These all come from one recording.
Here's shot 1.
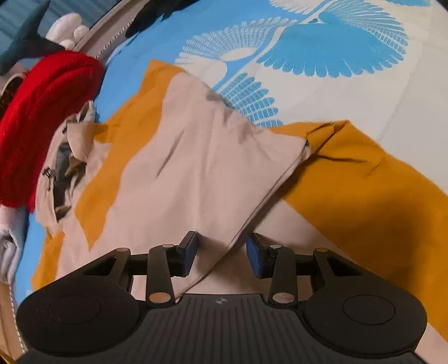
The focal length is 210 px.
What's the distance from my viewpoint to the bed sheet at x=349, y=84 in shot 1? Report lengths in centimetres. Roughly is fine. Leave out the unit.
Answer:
16
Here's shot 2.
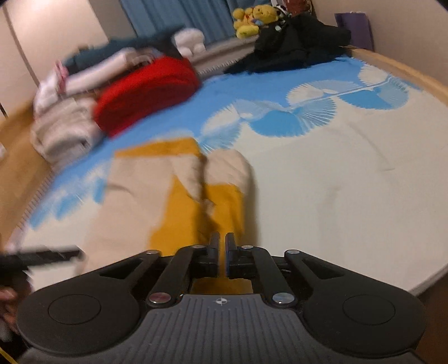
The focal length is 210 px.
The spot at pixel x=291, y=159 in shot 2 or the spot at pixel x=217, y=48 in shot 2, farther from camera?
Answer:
spot at pixel x=217, y=48 in shot 2
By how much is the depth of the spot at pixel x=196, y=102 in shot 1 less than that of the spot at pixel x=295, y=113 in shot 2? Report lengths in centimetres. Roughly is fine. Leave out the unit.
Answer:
36
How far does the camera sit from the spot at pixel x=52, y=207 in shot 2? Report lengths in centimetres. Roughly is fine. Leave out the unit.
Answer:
78
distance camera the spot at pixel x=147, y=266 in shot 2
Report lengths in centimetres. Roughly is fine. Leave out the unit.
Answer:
8
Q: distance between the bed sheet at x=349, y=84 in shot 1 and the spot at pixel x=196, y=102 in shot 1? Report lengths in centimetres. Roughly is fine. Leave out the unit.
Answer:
15
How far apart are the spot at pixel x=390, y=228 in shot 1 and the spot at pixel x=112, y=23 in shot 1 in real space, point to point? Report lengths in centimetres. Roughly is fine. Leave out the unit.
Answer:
120
